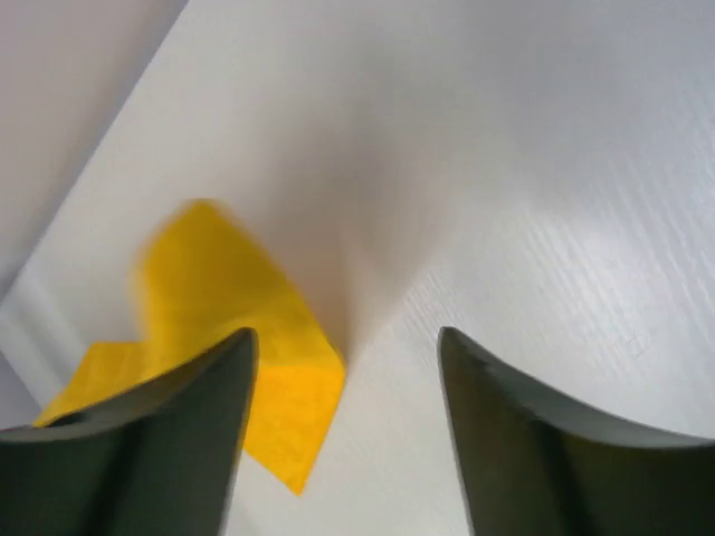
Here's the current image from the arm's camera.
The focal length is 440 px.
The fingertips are 4 inches off the table.
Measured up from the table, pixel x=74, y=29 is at 2 inches.
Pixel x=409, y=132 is 0 inches above the table.
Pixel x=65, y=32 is 2 inches above the table.
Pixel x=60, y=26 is 2 inches above the table.
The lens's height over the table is 8 inches.
